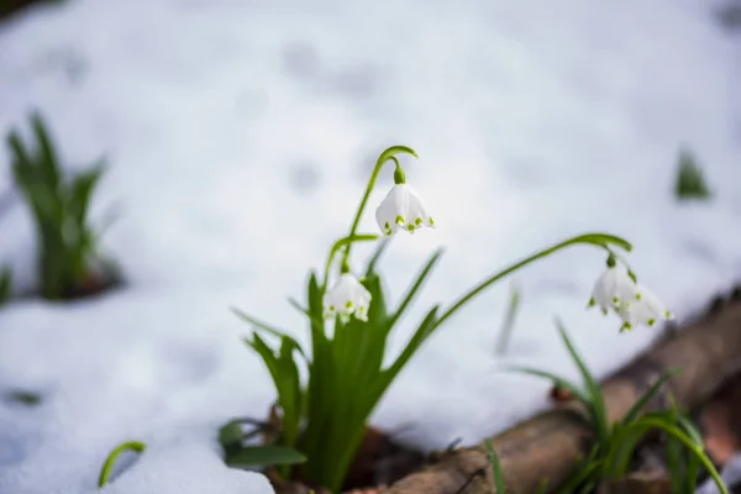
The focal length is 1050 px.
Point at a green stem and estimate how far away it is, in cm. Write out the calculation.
Location: (539, 256)
Edge pixels: (435, 325), (615, 236)
Size in the image = √((615 − 435)² + (325 − 236)²) = 201 px
Actual size ≈ 7.9 cm
Depth = focal length × actual size / size in the image = 1050 × 7.9 / 201 = 41.3 cm
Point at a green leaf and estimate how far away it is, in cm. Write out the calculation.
Location: (589, 389)
Edge pixels: (557, 319), (607, 446)
Size in the image = √((607 − 557)² + (446 − 319)²) = 136 px
Actual size ≈ 6.1 cm
Depth = focal length × actual size / size in the image = 1050 × 6.1 / 136 = 47.1 cm
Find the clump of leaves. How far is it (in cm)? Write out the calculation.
Location: (57, 214)
Edge pixels: (32, 115), (77, 293)
Size in the image = √((77 − 32)² + (293 − 115)²) = 184 px
Actual size ≈ 12.0 cm
Depth = focal length × actual size / size in the image = 1050 × 12.0 / 184 = 68.5 cm
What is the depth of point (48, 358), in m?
0.583
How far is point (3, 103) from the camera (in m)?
0.864
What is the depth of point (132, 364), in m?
0.574
